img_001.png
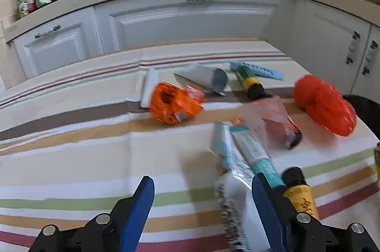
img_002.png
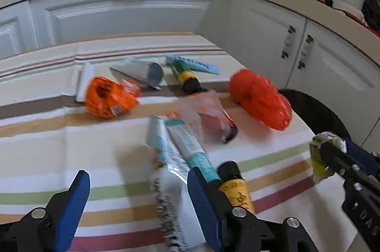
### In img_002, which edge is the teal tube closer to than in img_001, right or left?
left

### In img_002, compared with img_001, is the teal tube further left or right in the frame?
left

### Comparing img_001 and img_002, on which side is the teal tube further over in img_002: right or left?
left

